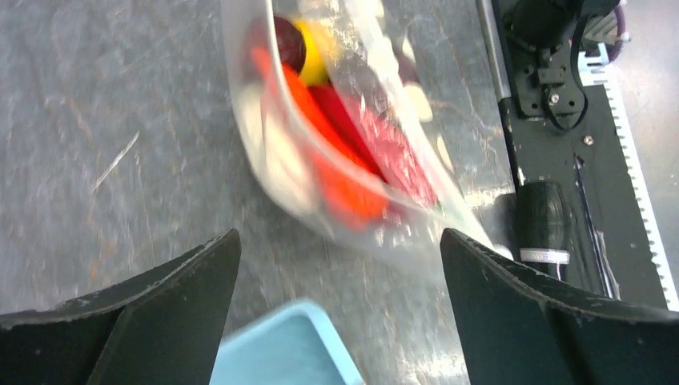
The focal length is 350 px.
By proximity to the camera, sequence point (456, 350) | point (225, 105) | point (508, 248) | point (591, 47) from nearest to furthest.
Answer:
point (456, 350) < point (508, 248) < point (225, 105) < point (591, 47)

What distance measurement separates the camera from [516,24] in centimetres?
35.6

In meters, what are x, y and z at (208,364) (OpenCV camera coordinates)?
(-0.045, 0.056, 0.114)

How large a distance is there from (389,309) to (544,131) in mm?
239

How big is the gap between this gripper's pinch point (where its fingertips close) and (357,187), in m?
0.055

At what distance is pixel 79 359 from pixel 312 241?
10.46 inches

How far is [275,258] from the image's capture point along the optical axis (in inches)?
12.54

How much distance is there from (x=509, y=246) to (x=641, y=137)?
188mm

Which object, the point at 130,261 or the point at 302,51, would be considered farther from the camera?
the point at 130,261

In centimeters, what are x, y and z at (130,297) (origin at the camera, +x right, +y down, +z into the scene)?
(-4.9, 2.4, 7.8)

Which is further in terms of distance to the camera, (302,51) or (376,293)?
(376,293)

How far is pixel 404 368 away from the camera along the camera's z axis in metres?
0.302

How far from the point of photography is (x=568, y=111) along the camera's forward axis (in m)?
0.351

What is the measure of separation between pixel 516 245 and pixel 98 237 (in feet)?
1.287

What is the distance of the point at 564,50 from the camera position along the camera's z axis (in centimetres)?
36.6

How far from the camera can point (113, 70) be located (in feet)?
1.162

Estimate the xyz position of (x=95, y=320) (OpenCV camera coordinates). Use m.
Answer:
(-0.045, 0.023, 0.062)

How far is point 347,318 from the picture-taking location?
309mm

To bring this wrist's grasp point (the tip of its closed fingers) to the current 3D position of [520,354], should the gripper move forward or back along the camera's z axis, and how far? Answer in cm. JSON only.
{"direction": "back", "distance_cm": 6.7}

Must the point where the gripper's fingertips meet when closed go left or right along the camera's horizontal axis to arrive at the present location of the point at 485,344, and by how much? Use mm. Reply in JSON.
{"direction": "right", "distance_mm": 44}

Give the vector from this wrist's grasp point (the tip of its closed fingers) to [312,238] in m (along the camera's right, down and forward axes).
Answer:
(-0.028, 0.024, 0.174)

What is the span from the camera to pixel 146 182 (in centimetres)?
33.0

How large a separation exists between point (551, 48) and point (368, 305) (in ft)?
1.055

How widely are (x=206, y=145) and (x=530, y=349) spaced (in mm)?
327

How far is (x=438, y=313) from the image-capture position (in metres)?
0.313

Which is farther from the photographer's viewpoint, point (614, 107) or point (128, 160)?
point (614, 107)

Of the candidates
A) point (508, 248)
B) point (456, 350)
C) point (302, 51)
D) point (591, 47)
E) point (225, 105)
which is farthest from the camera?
point (591, 47)
